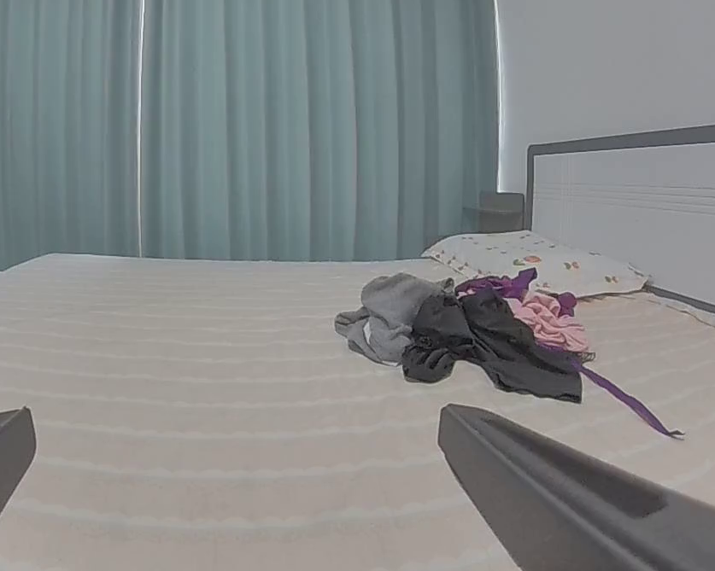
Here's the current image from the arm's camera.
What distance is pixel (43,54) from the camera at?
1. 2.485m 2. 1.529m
2.
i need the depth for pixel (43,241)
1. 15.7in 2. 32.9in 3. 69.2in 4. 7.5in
3.
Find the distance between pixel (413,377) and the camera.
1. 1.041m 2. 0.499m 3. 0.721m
3.
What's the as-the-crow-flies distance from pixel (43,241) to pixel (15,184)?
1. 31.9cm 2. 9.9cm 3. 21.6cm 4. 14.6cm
1.
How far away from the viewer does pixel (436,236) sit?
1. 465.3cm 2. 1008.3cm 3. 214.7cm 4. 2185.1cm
3.
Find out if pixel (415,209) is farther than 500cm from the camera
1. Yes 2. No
2.
